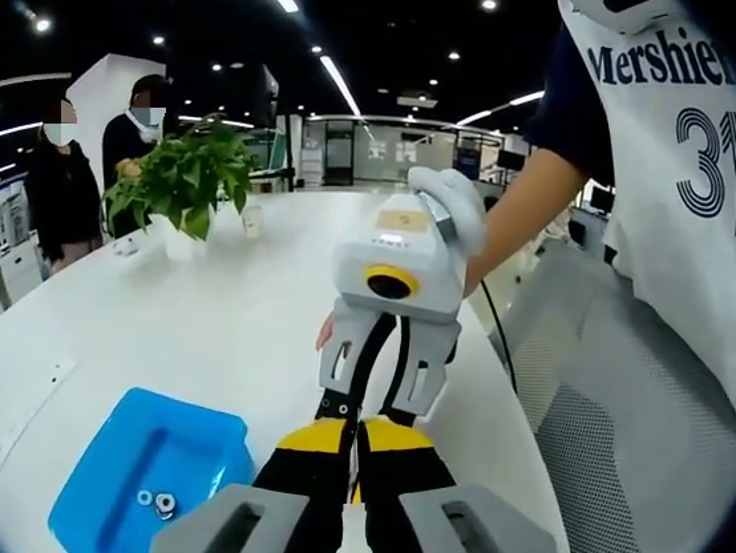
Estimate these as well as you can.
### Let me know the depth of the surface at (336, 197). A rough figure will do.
60 inches

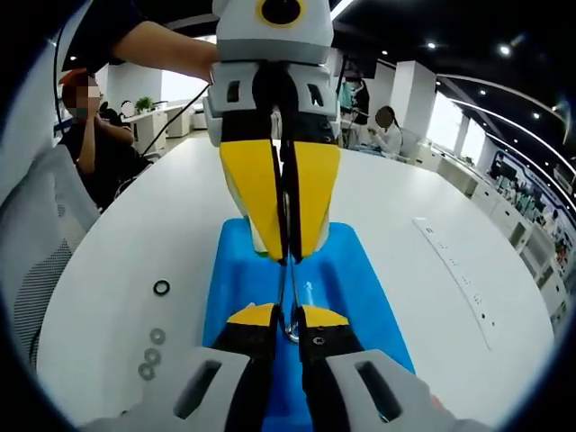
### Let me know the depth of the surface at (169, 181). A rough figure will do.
12 inches

